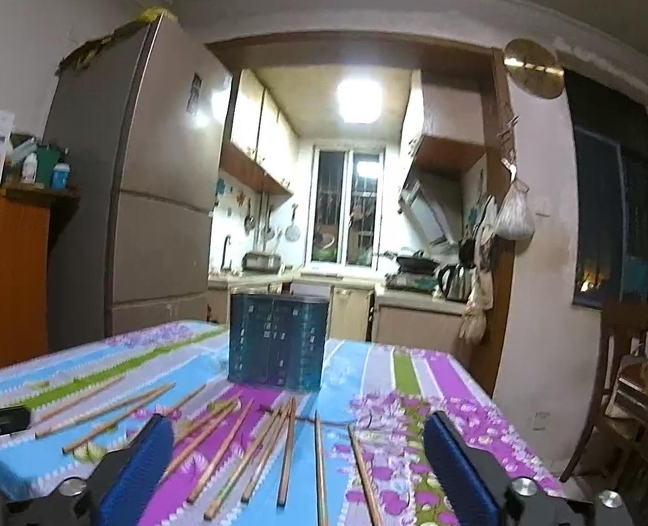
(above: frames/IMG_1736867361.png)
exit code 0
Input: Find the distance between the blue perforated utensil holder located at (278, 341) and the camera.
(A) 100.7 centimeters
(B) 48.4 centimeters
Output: B
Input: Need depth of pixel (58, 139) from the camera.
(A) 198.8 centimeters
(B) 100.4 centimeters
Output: B
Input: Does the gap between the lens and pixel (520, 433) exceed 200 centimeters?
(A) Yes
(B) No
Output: B
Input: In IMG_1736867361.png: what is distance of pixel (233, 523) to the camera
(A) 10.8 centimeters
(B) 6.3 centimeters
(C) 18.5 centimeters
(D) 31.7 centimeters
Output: C
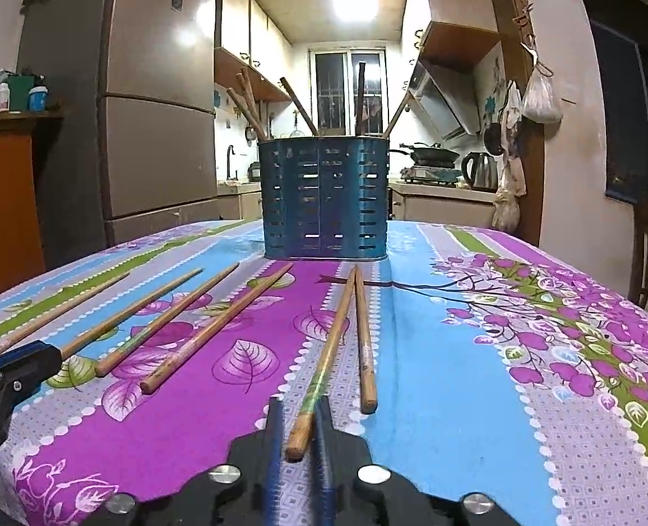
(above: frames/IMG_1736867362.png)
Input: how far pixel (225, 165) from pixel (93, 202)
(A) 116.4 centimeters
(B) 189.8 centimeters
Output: B
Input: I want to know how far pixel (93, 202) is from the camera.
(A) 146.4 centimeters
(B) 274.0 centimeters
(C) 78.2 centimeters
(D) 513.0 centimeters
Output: C
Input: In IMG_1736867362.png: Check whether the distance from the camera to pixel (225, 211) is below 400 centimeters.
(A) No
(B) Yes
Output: B
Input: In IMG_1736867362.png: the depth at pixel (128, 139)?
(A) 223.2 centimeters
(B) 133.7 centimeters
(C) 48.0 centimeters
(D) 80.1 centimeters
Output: D
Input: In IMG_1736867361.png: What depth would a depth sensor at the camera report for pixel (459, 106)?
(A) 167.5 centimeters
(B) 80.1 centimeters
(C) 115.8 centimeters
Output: A
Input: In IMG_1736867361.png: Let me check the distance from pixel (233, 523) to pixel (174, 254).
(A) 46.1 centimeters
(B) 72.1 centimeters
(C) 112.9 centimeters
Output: C
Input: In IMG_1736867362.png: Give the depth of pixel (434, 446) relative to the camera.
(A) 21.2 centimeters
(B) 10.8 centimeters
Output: B
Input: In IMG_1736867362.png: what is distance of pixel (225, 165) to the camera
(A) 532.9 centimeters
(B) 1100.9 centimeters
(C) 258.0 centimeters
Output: C
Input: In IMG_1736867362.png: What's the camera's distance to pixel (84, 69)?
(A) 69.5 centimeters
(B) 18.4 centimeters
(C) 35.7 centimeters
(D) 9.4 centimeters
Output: A
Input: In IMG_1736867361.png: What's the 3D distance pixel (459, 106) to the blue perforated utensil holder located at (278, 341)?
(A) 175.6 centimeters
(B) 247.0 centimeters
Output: A
